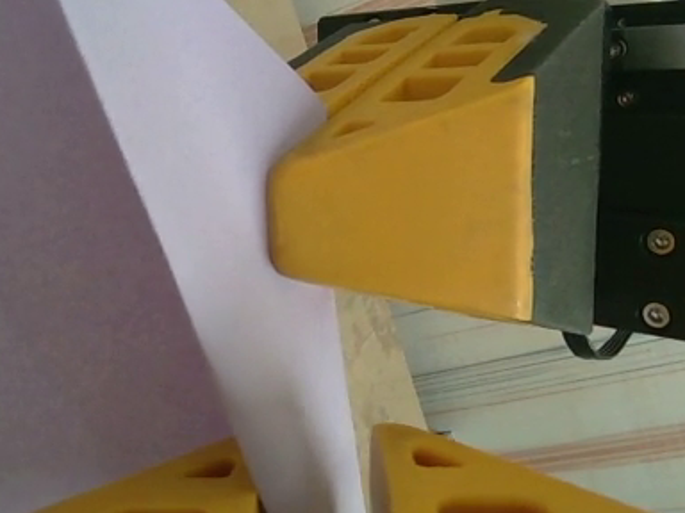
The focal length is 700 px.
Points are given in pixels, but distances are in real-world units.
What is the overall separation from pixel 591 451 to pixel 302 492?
74.4 centimetres

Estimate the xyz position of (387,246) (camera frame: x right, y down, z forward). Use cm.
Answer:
(0.6, -0.1, 9.4)

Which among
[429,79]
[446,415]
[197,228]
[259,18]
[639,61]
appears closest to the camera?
[197,228]

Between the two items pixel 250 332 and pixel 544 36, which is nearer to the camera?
pixel 250 332

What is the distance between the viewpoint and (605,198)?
145mm

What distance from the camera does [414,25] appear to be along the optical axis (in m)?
0.133

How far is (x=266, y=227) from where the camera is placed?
3.65 inches

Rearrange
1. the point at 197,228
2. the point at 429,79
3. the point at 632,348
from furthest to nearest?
the point at 632,348 → the point at 429,79 → the point at 197,228

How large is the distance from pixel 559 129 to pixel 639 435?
72.2cm

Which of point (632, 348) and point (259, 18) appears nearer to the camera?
point (259, 18)

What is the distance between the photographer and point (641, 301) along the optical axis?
0.144m

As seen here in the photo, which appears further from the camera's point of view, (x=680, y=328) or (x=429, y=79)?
(x=680, y=328)

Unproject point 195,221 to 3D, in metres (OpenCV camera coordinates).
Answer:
(-0.017, -0.004, 0.078)

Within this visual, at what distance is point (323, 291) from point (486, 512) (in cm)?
4.2

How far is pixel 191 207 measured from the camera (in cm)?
7.8

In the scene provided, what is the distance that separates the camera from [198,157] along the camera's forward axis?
0.256ft

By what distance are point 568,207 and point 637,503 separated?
0.753 metres

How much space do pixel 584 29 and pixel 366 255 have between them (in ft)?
0.181

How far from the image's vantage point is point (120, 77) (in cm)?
6.6

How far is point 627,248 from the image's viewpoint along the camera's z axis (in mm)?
143

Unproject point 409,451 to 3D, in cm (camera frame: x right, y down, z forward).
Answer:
(0.8, 2.3, 8.4)

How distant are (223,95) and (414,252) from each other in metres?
0.033

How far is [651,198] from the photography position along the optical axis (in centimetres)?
14.0
